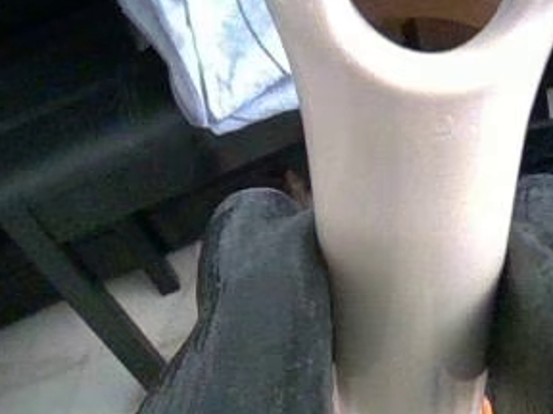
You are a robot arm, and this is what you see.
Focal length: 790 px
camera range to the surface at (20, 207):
727 mm
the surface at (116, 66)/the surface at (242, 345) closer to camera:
the surface at (242, 345)
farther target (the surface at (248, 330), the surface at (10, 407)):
the surface at (10, 407)
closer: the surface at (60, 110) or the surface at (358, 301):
the surface at (358, 301)
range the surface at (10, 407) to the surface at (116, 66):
582 mm
